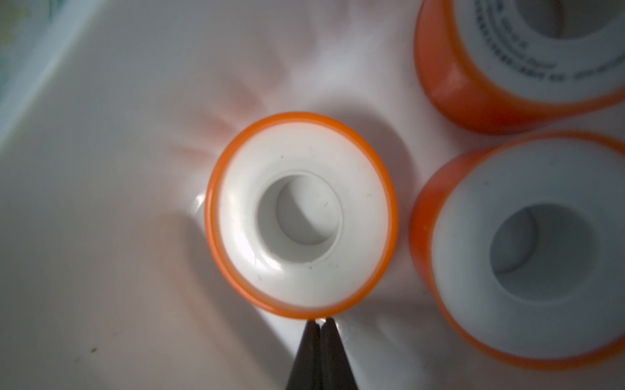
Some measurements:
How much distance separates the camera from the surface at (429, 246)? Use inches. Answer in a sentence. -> I'd estimate 2.9 in.
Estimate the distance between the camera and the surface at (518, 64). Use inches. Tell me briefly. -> About 2.5 in.
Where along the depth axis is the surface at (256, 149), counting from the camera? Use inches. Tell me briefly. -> Estimated at 3.1 in.
